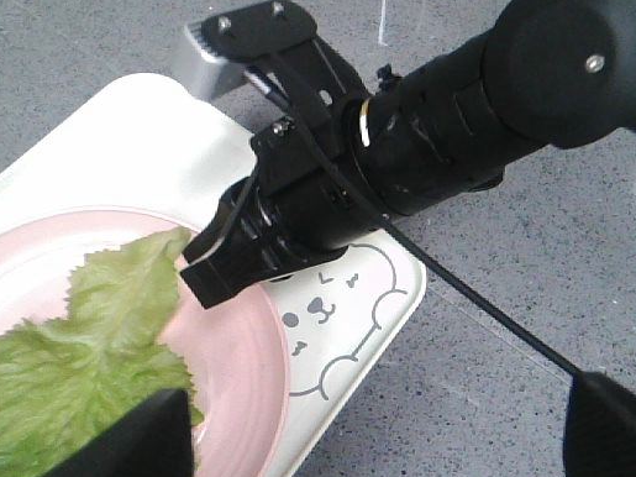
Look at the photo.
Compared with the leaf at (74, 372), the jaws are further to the right in the image.
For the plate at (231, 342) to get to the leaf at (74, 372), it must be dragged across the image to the left.
